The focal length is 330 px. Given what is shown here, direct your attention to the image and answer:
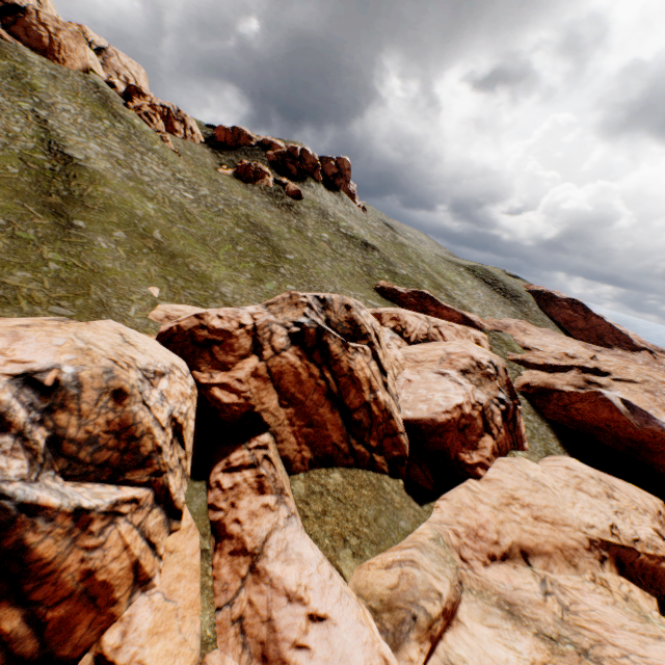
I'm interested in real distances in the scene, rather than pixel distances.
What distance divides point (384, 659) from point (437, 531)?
803 centimetres

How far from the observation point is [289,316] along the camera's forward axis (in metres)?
22.0

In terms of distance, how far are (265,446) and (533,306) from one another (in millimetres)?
74996

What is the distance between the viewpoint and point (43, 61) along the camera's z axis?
1694 inches

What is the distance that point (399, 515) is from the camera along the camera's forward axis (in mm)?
19047

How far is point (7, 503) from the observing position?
8.59 m

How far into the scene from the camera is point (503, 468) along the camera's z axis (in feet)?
78.5

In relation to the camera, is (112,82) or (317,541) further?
(112,82)

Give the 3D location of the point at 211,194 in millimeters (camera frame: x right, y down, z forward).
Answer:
(-16667, -18956, 45781)

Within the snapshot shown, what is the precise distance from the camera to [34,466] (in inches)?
384

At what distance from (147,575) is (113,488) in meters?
3.37

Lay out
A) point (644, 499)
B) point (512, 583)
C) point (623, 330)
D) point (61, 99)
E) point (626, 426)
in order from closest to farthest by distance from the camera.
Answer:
point (512, 583) → point (644, 499) → point (626, 426) → point (61, 99) → point (623, 330)

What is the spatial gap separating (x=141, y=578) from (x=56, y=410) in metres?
6.55

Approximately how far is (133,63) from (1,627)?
106301 millimetres

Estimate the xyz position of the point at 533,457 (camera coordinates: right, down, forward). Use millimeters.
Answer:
(18226, 11350, 30141)

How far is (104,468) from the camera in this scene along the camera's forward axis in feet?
38.1

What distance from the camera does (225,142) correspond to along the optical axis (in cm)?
6488

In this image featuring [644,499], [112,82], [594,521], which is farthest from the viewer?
[112,82]

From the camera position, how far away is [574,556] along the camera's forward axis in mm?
19891

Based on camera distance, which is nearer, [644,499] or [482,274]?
[644,499]

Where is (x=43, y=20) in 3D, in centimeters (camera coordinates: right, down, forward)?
(-3930, -4240, 4516)

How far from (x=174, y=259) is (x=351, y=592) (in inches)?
1079

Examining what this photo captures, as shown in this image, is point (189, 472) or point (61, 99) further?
point (61, 99)
